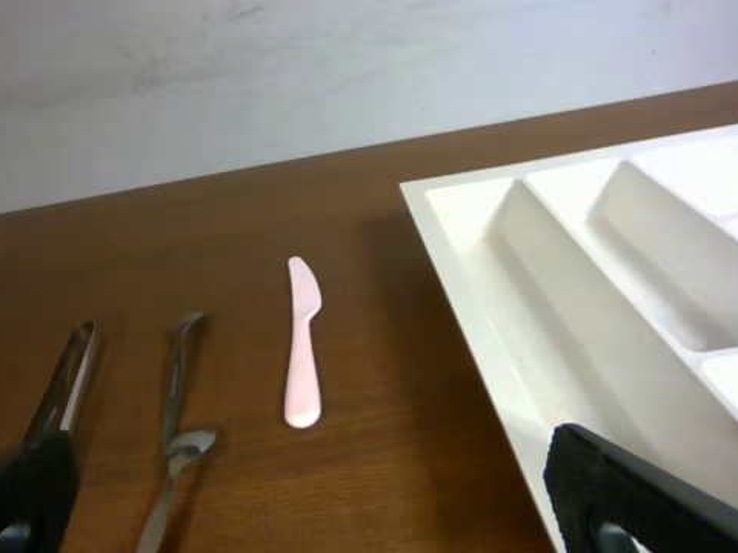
Input: Looking at the image, how far left or right of the fingertips is the white plastic utensil located at [302, 412]? [centimeters]
Output: Left: 0.8 centimetres
Input: How far past the fingertips, in the pointing direction, is the thin metal utensil located at [179, 355]?
Options: 45.8 centimetres | 22.5 centimetres | 11.1 centimetres
Output: 22.5 centimetres
Input: The white plastic utensil located at [302, 412]: still ahead of the fingertips after they advance 10 centimetres in the direction they face?
Options: Yes | No
Output: Yes
